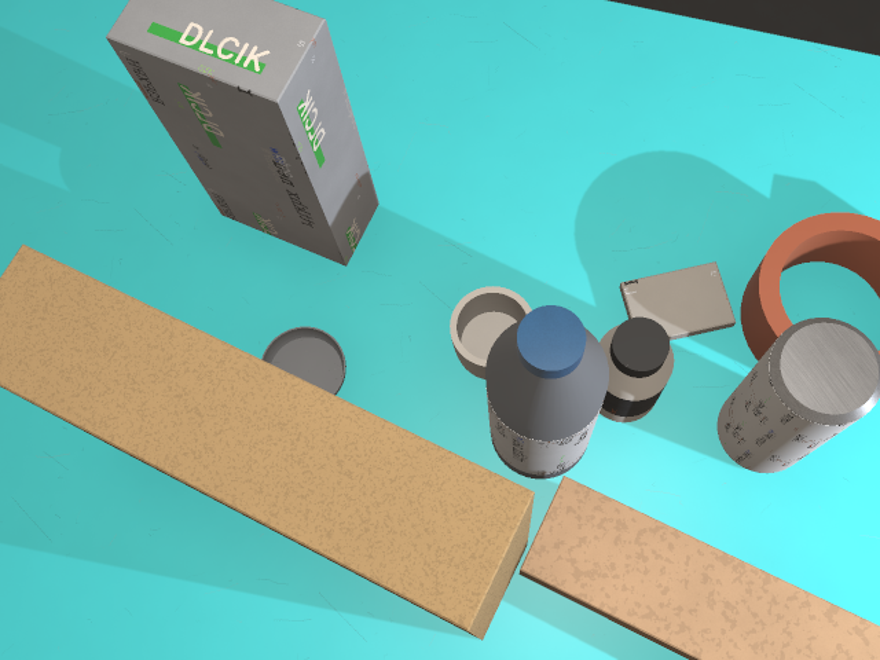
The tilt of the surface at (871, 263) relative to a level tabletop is 90 deg.
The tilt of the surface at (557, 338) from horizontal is 0 deg.
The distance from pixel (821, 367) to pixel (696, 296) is 0.15 meters.
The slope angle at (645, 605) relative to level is 0 deg.
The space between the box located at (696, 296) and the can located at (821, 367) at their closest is 0.04 meters.
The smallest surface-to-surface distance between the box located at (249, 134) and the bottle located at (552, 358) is 0.13 meters.
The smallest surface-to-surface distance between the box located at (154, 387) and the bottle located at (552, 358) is 0.04 meters.
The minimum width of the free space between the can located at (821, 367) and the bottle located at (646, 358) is 0.04 meters.
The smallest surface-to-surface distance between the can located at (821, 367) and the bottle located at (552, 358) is 0.08 meters.
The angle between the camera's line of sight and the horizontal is 71 deg.
